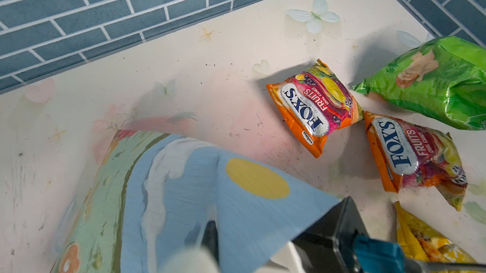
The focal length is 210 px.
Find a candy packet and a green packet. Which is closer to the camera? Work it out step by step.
Candy packet: pixel (318, 108), depth ≈ 33.6 cm
Green packet: pixel (448, 80), depth ≈ 29.5 cm
Comparison: 29.5 < 33.6
Answer: green packet
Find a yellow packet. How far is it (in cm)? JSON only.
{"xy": [425, 244], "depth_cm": 28.2}
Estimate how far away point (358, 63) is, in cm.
43.8
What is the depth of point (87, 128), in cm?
37.2
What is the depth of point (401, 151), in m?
0.313
